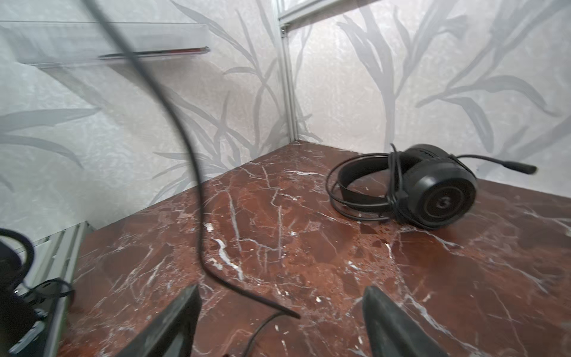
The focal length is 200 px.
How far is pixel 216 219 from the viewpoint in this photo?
44.7cm

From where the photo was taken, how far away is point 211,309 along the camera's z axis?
274 millimetres

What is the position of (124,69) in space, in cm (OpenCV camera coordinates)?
(-38.9, -26.3, 51.1)

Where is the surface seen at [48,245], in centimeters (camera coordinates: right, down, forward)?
(-53.6, 14.3, 46.9)

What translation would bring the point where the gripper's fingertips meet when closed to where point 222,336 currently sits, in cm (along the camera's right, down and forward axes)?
(-6.6, 12.6, 14.9)

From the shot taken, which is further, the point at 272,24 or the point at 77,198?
the point at 272,24

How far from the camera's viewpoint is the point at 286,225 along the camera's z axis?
0.39 meters

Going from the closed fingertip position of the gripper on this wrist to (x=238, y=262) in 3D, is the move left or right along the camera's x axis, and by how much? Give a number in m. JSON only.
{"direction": "left", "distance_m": 0.064}

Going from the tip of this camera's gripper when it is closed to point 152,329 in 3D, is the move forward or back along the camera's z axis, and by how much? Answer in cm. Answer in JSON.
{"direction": "back", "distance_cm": 2.7}

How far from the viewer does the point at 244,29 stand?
2.155ft

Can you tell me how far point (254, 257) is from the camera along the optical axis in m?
0.34

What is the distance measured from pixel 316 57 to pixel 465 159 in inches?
19.30

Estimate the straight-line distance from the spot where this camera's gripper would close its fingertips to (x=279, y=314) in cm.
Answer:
19.1

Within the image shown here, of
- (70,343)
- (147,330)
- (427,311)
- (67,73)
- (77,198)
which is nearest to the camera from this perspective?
(147,330)

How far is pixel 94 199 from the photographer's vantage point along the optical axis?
0.54m

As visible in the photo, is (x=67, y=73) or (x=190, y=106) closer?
(x=67, y=73)

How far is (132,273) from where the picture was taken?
0.35m

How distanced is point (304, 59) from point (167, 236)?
65.8 centimetres

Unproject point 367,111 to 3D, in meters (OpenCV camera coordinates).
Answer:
(0.265, -0.189, 0.592)

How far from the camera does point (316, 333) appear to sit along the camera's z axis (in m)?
0.23

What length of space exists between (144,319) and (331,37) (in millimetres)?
740

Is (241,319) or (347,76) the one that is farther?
(347,76)

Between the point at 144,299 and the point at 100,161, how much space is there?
0.41 meters

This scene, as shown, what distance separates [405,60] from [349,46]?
6.21 inches

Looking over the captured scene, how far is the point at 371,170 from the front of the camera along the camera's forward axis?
44.4cm

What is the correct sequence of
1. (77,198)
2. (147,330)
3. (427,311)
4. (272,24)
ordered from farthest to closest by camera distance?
1. (272,24)
2. (77,198)
3. (427,311)
4. (147,330)

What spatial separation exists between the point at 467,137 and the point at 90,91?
0.87 metres
